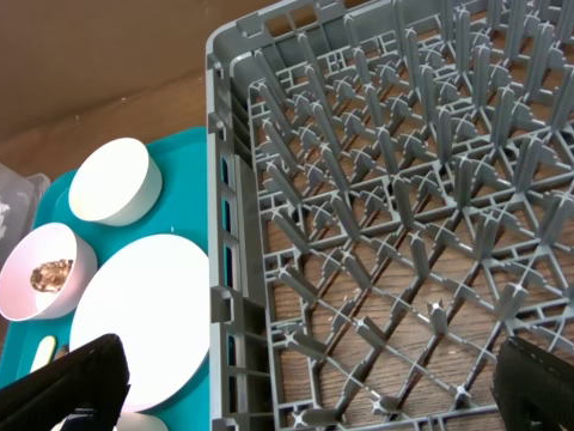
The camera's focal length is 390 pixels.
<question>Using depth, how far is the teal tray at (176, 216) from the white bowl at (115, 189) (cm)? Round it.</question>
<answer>about 10 centimeters</answer>
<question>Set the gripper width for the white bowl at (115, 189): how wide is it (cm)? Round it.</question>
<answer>about 12 centimeters</answer>
